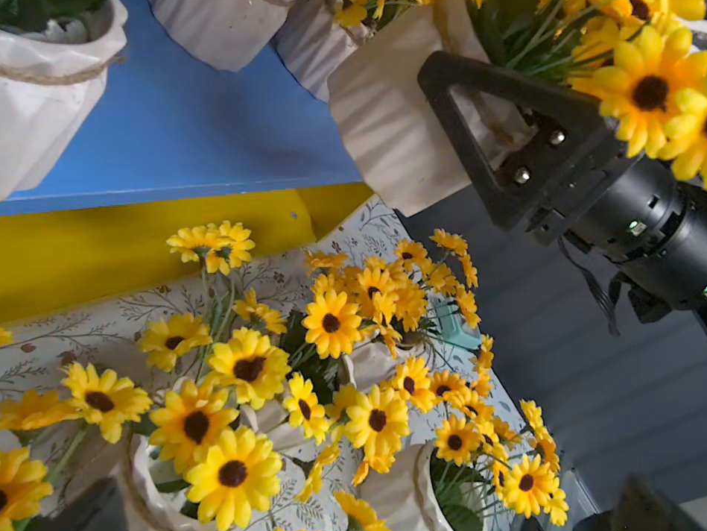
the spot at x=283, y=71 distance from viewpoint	463 mm
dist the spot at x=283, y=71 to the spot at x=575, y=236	314 mm
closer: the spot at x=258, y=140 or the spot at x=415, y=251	the spot at x=258, y=140
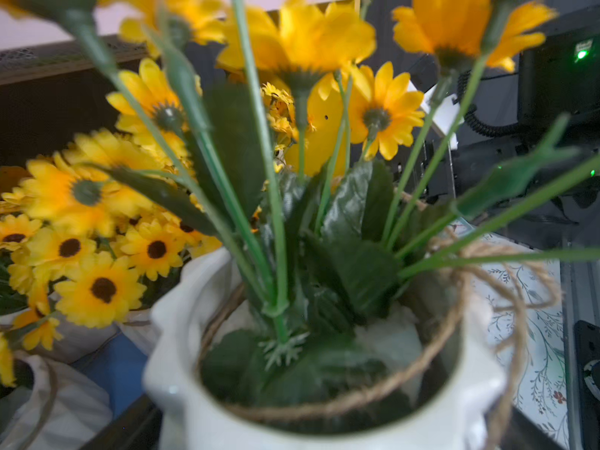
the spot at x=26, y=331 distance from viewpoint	142 mm
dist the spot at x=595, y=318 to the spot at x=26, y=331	712 mm
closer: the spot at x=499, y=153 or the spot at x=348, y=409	the spot at x=348, y=409
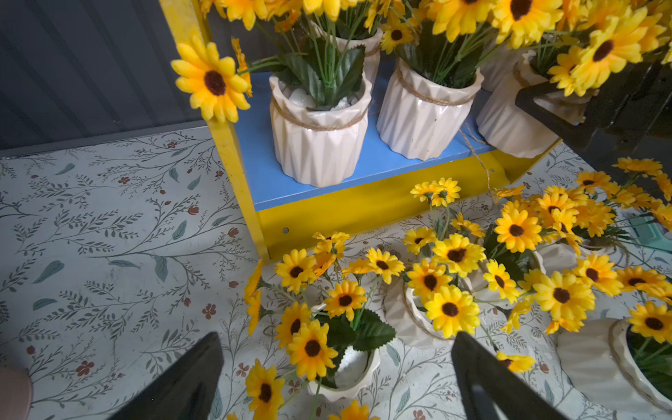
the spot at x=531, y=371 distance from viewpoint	308 mm
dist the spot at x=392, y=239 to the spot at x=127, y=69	507 mm
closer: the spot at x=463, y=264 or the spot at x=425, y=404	the spot at x=463, y=264
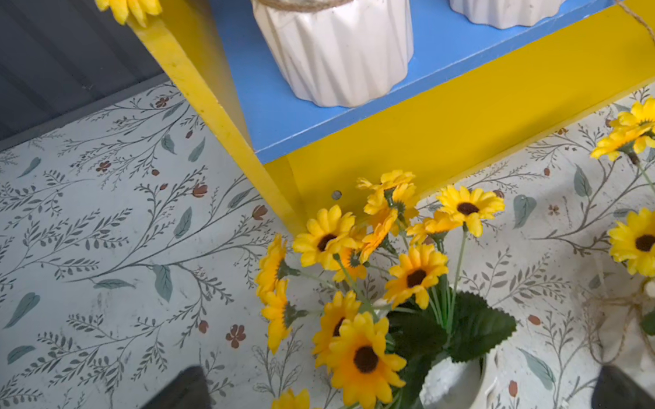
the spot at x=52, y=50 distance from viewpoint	509 mm
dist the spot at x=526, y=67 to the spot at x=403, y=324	295 mm
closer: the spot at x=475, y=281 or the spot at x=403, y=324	the spot at x=403, y=324
